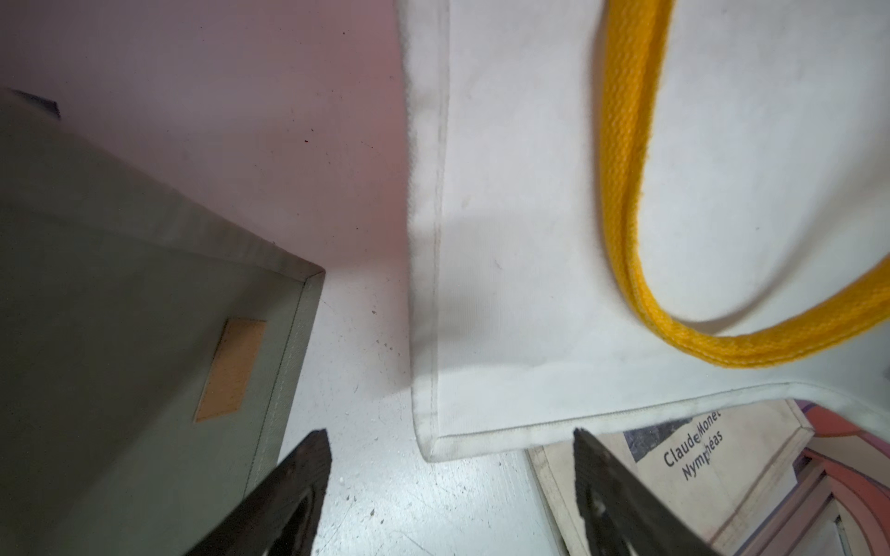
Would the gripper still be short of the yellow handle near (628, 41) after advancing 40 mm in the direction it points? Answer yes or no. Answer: No.
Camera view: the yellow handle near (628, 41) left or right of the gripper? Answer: Right.
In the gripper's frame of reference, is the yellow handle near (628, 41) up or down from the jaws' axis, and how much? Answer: Up by 101 mm.
